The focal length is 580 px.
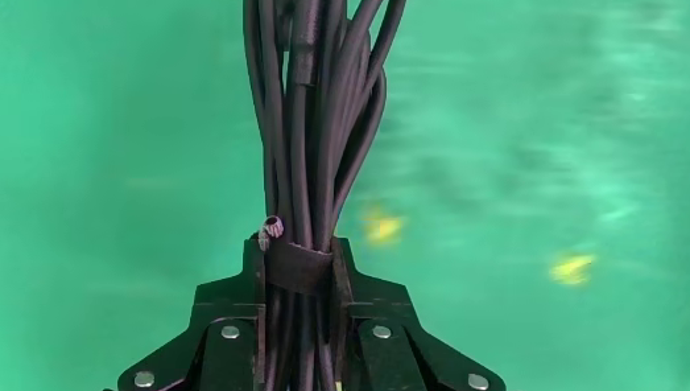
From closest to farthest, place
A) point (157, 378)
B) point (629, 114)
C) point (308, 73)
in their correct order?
point (157, 378) < point (308, 73) < point (629, 114)

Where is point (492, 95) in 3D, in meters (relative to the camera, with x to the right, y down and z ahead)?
(0.045, -0.031, 0.192)

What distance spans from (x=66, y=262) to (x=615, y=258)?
0.196m

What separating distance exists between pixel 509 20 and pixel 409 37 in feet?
0.098

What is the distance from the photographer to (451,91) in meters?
0.193

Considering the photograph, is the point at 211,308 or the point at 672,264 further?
the point at 672,264

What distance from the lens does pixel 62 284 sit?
8.34 inches

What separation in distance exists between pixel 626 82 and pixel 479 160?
0.155 feet

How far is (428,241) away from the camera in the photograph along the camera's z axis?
7.97 inches

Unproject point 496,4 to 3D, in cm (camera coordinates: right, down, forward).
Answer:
(4.5, -5.7, 18.8)

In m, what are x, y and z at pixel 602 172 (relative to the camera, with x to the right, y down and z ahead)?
(0.080, -0.007, 0.196)

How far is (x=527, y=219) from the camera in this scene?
19.9 cm

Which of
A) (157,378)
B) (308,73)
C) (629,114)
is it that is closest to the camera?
(157,378)

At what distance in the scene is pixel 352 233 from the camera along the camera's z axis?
0.665 ft

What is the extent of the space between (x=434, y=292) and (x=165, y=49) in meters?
0.125

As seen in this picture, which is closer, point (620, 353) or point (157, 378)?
point (157, 378)

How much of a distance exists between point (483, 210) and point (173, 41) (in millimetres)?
119

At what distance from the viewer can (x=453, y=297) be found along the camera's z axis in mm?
206

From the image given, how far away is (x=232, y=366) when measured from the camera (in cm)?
10.4

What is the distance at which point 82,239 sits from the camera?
208 mm

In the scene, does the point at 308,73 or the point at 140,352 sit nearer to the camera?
the point at 308,73

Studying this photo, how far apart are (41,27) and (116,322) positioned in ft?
0.369

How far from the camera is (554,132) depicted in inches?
7.63
